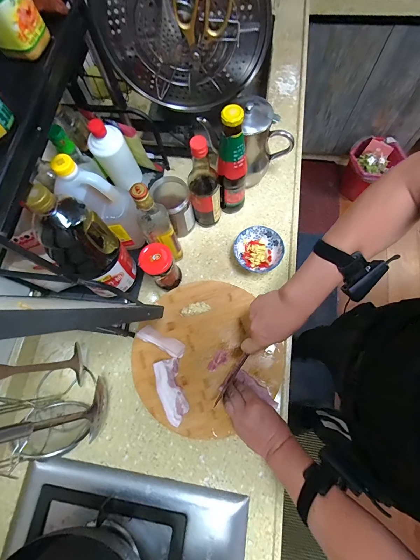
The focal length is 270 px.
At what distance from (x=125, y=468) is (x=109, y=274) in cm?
39.1

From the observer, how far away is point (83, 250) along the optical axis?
44.1 centimetres

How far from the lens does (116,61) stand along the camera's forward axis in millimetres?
539

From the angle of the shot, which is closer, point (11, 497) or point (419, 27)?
point (11, 497)

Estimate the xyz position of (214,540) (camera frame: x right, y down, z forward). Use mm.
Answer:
(9, 471, 494)

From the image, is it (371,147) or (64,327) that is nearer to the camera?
(64,327)

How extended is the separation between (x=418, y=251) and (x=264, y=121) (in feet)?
4.200

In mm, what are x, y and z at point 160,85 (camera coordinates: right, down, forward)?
(-106, -414, 584)

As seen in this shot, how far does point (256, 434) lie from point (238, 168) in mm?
497

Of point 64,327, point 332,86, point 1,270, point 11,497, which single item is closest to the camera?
point 64,327

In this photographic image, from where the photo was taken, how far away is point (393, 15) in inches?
38.32

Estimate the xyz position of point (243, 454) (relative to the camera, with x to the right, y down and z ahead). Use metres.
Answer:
(0.066, 0.346, 0.544)

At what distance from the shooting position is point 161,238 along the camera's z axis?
1.782ft

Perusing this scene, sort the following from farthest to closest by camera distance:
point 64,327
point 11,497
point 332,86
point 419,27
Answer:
point 332,86
point 419,27
point 11,497
point 64,327

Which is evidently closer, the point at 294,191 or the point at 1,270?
the point at 1,270

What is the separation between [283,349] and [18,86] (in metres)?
0.640

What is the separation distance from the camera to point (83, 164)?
1.806 feet

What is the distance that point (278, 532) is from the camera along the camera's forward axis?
0.499 meters

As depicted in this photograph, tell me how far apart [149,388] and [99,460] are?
172 mm

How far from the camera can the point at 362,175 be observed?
4.640 feet

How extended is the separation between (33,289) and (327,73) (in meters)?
1.423

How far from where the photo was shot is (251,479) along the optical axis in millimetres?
527

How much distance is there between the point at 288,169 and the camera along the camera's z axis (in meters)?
0.745
